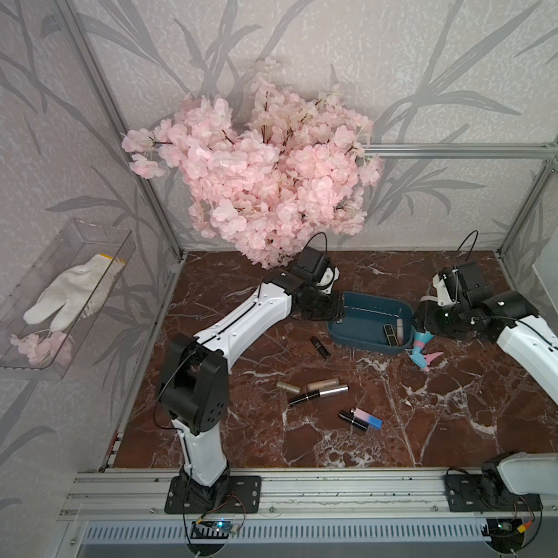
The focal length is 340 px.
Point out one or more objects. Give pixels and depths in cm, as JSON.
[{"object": "black gold square lipstick", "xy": [392, 328], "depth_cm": 100.2}, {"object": "pink blue gradient lipstick", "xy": [376, 421], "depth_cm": 84.3}, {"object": "black silver mascara tube", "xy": [339, 389], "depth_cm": 88.7}, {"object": "small black lipstick tube", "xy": [318, 344], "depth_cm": 97.5}, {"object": "aluminium front rail", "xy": [284, 495], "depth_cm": 76.3}, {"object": "white work glove", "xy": [77, 291], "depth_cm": 69.5}]
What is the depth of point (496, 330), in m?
0.54
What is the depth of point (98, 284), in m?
0.67
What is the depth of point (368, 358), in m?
0.97
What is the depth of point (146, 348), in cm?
103.7
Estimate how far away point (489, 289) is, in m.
0.61
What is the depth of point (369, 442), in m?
0.83
